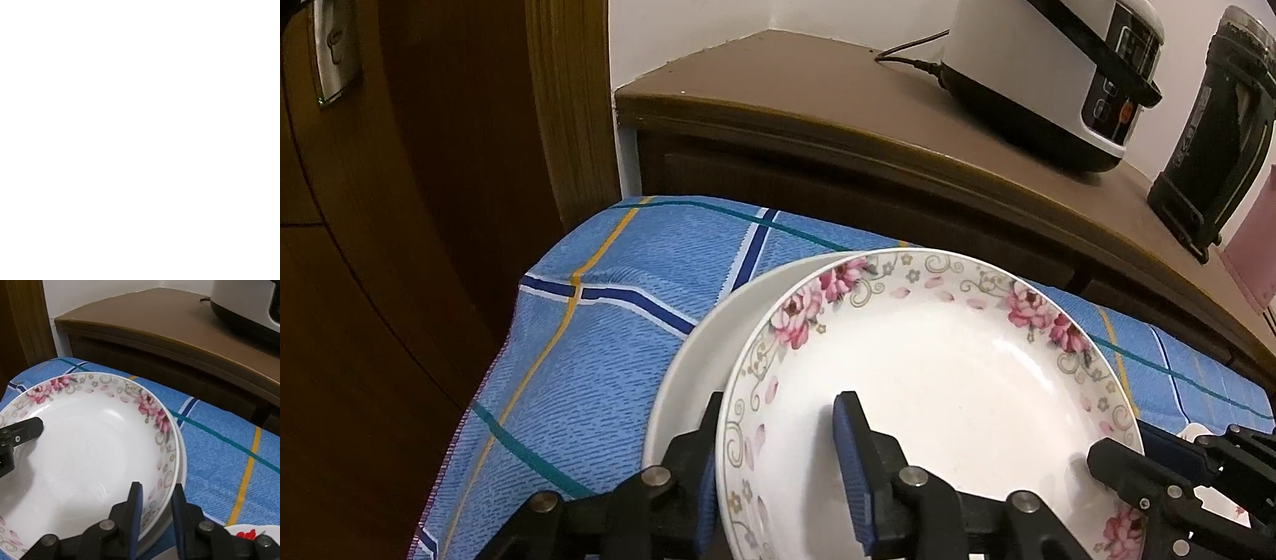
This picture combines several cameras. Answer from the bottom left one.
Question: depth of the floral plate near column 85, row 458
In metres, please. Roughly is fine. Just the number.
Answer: 0.16

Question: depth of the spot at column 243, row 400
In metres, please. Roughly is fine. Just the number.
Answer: 0.21

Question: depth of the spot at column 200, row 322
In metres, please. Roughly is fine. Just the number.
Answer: 0.27

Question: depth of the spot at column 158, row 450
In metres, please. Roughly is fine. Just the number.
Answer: 0.15

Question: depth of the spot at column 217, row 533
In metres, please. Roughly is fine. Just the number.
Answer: 0.06

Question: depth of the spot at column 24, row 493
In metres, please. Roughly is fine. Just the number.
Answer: 0.14

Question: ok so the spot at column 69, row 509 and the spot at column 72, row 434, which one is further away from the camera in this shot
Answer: spot at column 72, row 434

